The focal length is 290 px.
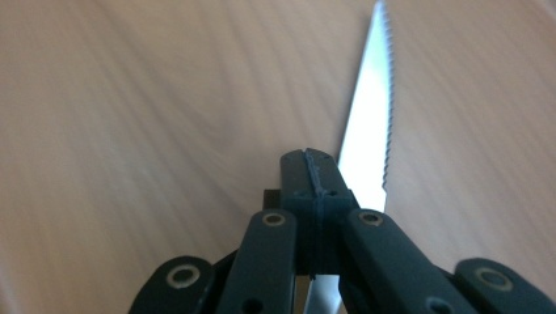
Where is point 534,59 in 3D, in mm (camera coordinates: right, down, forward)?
(98, -37, 108)

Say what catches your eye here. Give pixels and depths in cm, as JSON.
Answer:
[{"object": "serrated knife", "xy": [367, 124], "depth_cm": 11.2}]

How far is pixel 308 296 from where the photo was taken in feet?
0.293

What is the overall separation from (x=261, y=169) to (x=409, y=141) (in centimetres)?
5.9

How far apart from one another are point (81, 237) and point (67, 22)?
0.319ft

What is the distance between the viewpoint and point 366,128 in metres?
0.111

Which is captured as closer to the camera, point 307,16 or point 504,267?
point 504,267

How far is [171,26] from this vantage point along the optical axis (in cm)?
12.4

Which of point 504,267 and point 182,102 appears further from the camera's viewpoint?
point 182,102

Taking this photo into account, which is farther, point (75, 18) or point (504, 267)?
point (75, 18)

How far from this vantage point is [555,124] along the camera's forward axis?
0.105 m

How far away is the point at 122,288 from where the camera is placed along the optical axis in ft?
0.383

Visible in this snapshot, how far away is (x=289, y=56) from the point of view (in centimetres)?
11.8

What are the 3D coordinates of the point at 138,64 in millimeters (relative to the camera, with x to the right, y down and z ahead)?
(-61, -40, 124)

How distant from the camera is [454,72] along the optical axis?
0.111m

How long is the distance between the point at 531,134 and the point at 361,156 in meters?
0.064

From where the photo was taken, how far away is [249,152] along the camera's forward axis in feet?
0.380

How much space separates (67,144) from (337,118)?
117 mm
